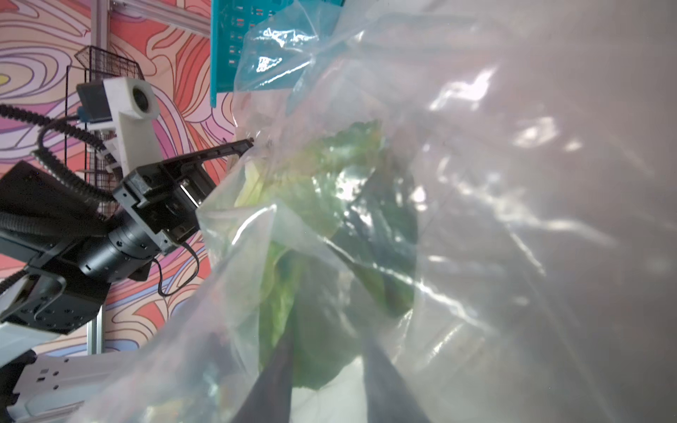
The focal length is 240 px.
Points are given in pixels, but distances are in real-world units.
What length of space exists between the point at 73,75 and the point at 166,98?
0.633 ft

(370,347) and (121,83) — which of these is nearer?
(370,347)

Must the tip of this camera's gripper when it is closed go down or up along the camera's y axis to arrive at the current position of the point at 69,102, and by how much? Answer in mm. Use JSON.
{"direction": "up", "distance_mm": 302}

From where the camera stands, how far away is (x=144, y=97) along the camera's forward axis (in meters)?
0.226

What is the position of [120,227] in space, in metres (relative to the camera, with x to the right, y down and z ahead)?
(-0.201, 0.015, 0.231)

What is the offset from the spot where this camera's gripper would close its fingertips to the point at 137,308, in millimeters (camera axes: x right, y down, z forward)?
(-509, 195, 541)

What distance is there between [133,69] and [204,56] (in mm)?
189

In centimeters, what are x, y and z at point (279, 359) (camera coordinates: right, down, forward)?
(-1.6, 4.5, 7.7)

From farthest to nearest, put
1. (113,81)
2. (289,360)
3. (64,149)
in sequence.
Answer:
(64,149) → (113,81) → (289,360)

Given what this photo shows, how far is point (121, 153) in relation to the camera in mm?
214

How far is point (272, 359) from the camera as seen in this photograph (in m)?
0.078

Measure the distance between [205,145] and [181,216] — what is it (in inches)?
22.87

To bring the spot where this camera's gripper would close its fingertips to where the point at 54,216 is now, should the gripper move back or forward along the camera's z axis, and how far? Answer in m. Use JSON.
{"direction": "forward", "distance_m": 0.107}

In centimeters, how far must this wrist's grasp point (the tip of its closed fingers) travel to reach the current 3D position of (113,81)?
26.3

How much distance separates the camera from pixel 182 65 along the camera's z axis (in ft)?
2.262

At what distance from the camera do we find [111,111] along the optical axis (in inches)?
8.18

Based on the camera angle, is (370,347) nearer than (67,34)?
Yes

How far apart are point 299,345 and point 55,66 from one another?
0.884m

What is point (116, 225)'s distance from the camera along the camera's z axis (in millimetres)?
234

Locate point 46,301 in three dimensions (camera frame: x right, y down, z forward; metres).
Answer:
(-0.274, 0.083, 0.230)

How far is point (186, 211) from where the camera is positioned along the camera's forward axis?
0.228m

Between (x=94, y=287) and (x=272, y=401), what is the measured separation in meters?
0.301

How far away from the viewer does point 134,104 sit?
0.691 ft

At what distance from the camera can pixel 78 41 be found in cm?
58.9

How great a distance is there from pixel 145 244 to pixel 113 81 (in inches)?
5.48

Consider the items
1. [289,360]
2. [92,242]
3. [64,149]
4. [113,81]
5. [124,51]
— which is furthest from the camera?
[124,51]

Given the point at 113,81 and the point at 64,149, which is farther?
the point at 64,149
